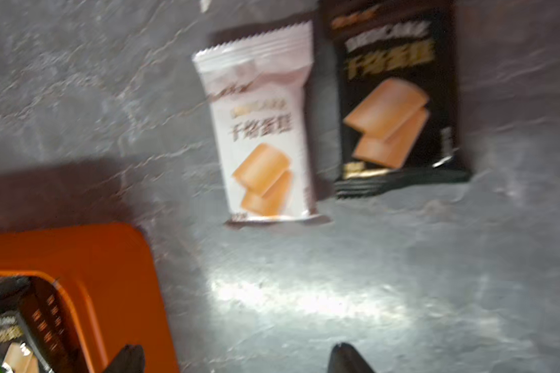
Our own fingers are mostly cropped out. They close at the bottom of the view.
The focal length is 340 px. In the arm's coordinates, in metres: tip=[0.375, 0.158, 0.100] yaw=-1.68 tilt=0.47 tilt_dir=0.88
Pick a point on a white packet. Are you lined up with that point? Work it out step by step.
White packet: pixel (260, 128)
Where the gripper would land: (302, 243)
Error right in the image ~ -0.019 m
Error up in the image ~ 0.056 m
Image right, in the arm's axes = (cos(yaw), sin(yaw)) = (cos(-1.68), sin(-1.68)) = (-0.109, -0.994)
Image up, in the arm's axes = (-sin(yaw), cos(yaw)) = (0.994, -0.109)
Move = error right * image right + error up * image up = -0.019 * (-0.109, -0.994) + 0.056 * (0.994, -0.109) = (0.058, 0.013) m
New position = tip + move = (0.375, 0.158) + (0.058, 0.013) = (0.433, 0.171) m
Length of the move = sqrt(0.058**2 + 0.013**2) = 0.059 m
Lined up (within 0.02 m)? 0.059 >= 0.02, so no
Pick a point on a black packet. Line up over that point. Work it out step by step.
Black packet: pixel (393, 87)
Where the gripper would land: (302, 243)
Error right in the image ~ 0.035 m
Error up in the image ~ 0.073 m
Image right, in the arm's axes = (cos(yaw), sin(yaw)) = (cos(-1.68), sin(-1.68)) = (-0.109, -0.994)
Image up, in the arm's axes = (-sin(yaw), cos(yaw)) = (0.994, -0.109)
Move = error right * image right + error up * image up = 0.035 * (-0.109, -0.994) + 0.073 * (0.994, -0.109) = (0.069, -0.043) m
New position = tip + move = (0.375, 0.158) + (0.069, -0.043) = (0.444, 0.115) m
Length of the move = sqrt(0.069**2 + (-0.043)**2) = 0.081 m
Already lined up (within 0.02 m)? 0.081 >= 0.02, so no
